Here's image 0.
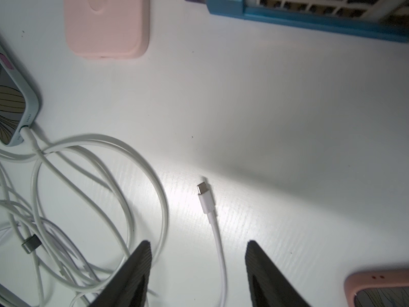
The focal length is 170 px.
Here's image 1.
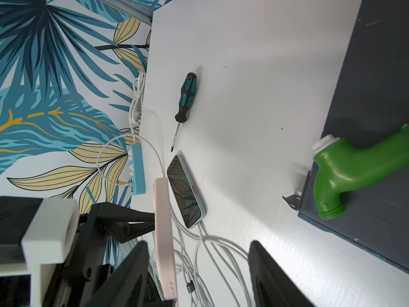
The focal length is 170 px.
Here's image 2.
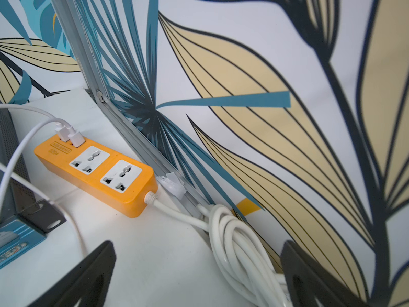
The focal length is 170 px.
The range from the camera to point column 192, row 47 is six inches.
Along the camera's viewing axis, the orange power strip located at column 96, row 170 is eight inches out.
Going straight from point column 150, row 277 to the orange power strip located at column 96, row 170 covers five inches.
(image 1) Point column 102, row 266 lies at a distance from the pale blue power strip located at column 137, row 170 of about sixteen inches.
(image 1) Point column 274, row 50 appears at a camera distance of ten inches.
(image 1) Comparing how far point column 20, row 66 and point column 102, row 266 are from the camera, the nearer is point column 102, row 266.
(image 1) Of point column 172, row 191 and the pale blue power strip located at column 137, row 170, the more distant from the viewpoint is the pale blue power strip located at column 137, row 170.
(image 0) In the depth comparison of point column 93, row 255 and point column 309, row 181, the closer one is point column 309, row 181.
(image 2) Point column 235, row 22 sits four inches from the camera.
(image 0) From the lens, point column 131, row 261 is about three inches away.
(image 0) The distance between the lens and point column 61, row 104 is seven inches.
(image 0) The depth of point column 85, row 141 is seven inches.
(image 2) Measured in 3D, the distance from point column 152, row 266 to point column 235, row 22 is eight inches.
